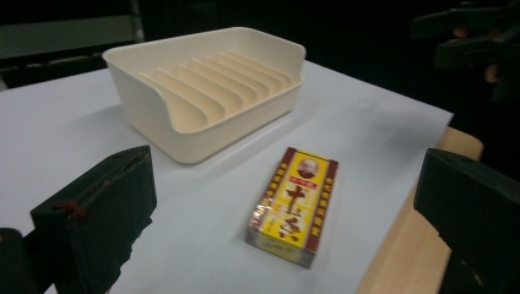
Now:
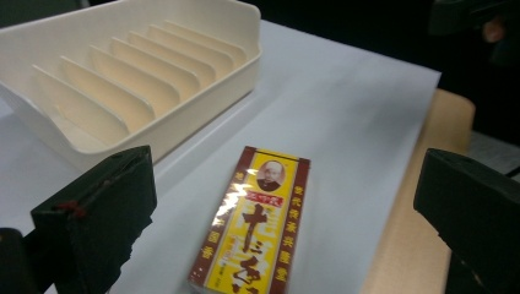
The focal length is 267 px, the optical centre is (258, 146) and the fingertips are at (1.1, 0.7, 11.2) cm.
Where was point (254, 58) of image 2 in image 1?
[297, 84]
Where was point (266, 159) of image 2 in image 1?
[304, 157]
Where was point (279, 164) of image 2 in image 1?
[314, 162]
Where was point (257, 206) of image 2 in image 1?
[297, 187]
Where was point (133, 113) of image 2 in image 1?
[210, 109]
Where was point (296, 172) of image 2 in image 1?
[327, 168]
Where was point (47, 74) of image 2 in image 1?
[150, 77]
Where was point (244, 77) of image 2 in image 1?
[289, 98]
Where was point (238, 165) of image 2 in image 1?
[282, 159]
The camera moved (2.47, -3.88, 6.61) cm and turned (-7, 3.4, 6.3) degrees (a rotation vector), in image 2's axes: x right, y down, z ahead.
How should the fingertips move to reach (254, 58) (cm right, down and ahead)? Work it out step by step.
Same point in image 1: (297, 84)
Lens distortion: small
Without the rotation = (297, 84) rotated by (7, -3.4, -6.3) degrees = (273, 46)
Disparity in x = 273 − 254 = 19 px
Pixels from centre = 273 − 258 = 15 px
Depth = (focal length × move right − pixels from centre × move ahead) ÷ disparity = (267 × 2.47 − 15 × 6.61) ÷ 19 = (659.49 − 99.15) ÷ 19 = 560.34 ÷ 19 = 29.5 cm
Right of the camera = (x − centre x) × depth ÷ focal length = (254 − 258) × 29.5 ÷ 267 = -0.4 cm
Down from the camera = (y − centre y) × depth ÷ focal length = (58 − 146) × 29.5 ÷ 267 = -9.7 cm
Offset = (right, down, depth) − fingertips = (-0.4, -9.7, 29.5) − (1.1, 0.7, 11.2) = (-1.5, -10.4, 18.3) cm
Between the fingers? no
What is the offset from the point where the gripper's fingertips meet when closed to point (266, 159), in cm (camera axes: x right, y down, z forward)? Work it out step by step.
Same point in image 1: (304, 157)
Lens distortion: small
Without the rotation = (304, 157) rotated by (7, -3.4, -6.3) degrees = (287, 120)
Disparity in y = 120 − 159 = -39 px
Pixels from centre = 120 − 146 = -26 px
Depth = (focal length × move down − pixels from centre × move ahead) ÷ disparity = (267 × (-3.88) − (-26) × 6.61) ÷ (-39) = (-1035.96 − (-171.86)) ÷ (-39) = -864.1 ÷ (-39) = 22.2 cm
Right of the camera = (x − centre x) × depth ÷ focal length = (266 − 258) × 22.2 ÷ 267 = 0.7 cm
Down from the camera = (y − centre y) × depth ÷ focal length = (159 − 146) × 22.2 ÷ 267 = 1.1 cm
Offset = (right, down, depth) − fingertips = (0.7, 1.1, 22.2) − (1.1, 0.7, 11.2) = (-0.4, 0.4, 11.0) cm
Between the fingers? no
